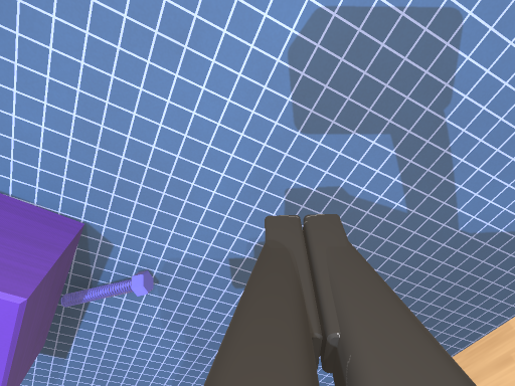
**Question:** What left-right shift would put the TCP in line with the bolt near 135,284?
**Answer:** left 2.6 inches

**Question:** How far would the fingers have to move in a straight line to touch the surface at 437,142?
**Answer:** ~2.4 inches

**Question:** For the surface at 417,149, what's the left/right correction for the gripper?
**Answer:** right 1.8 inches

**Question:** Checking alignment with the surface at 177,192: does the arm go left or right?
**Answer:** left

